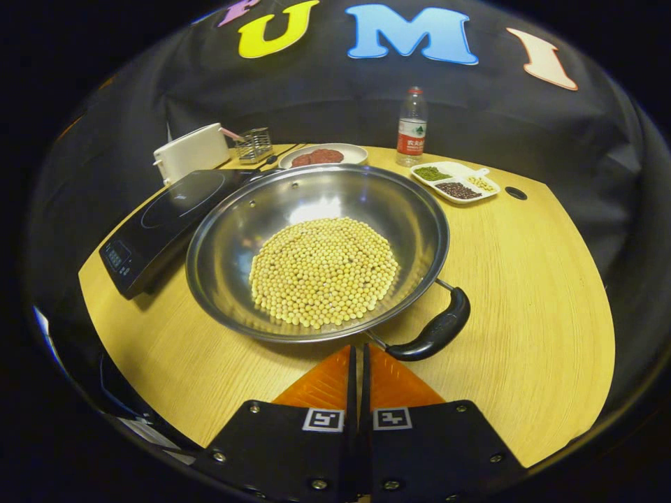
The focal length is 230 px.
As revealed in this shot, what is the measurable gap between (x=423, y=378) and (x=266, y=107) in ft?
2.809

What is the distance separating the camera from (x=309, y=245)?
0.271 m

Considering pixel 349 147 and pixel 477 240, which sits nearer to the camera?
pixel 477 240

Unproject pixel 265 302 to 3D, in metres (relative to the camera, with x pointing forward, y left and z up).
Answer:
(0.219, 0.073, -0.059)

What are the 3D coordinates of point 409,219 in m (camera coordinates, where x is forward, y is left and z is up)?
(0.238, -0.083, 0.041)

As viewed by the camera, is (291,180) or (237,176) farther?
(237,176)

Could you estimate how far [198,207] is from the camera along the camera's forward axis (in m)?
0.312

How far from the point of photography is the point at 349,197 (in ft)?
0.975

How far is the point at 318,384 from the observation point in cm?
9.3

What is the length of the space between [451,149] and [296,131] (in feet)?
1.597

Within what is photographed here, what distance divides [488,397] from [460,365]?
0.162 feet

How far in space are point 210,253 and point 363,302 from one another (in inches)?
6.93

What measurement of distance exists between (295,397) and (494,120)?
2.224 feet

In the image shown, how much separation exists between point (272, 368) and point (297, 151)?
0.537 m

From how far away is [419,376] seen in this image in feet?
0.507

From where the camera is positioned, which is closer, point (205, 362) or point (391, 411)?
point (391, 411)

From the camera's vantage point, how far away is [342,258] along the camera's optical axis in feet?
0.824

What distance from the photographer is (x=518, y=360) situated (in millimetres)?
137

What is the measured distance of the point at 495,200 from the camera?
13.32 inches

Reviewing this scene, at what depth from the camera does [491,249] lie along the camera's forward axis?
0.253 metres

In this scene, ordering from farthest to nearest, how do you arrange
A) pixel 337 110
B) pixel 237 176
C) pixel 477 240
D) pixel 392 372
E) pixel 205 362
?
pixel 337 110
pixel 237 176
pixel 477 240
pixel 205 362
pixel 392 372

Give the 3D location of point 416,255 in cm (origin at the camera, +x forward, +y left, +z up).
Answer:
(21.0, -8.0, -0.4)

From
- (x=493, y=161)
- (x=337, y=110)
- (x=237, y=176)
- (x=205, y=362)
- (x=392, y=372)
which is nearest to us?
(x=392, y=372)
